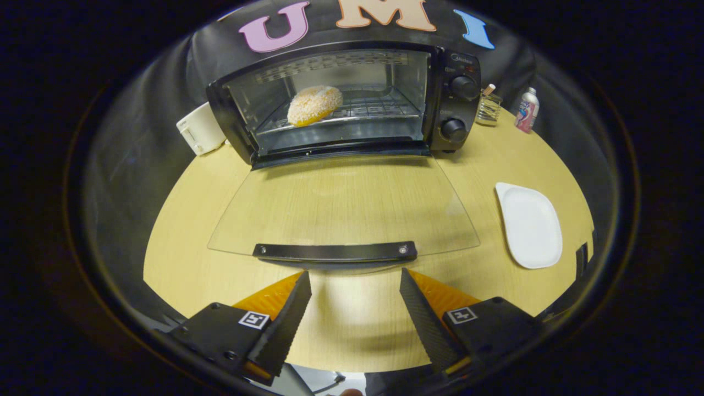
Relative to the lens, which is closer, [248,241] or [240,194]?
[248,241]

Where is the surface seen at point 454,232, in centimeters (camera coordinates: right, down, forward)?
(11.5, 3.7, 18.7)

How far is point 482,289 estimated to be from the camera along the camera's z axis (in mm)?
144

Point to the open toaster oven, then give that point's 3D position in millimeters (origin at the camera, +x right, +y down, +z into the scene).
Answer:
[352,99], at (-8, -277, 344)

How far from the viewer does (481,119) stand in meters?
0.307

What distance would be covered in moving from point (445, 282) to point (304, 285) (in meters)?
0.140

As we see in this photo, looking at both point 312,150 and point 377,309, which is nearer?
point 377,309

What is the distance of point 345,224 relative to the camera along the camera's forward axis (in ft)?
0.675

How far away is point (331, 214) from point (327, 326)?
0.147m

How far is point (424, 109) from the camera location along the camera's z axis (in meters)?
0.186

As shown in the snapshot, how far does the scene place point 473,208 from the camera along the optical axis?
0.663ft

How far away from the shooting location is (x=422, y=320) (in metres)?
0.079

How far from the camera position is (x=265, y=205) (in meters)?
0.230

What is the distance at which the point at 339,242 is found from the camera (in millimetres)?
193

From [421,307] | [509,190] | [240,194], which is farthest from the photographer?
[240,194]

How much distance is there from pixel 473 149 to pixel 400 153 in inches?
6.39

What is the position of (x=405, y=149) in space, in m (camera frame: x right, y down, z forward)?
(0.069, -0.089, 0.232)

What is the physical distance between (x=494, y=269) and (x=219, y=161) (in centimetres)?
55.8
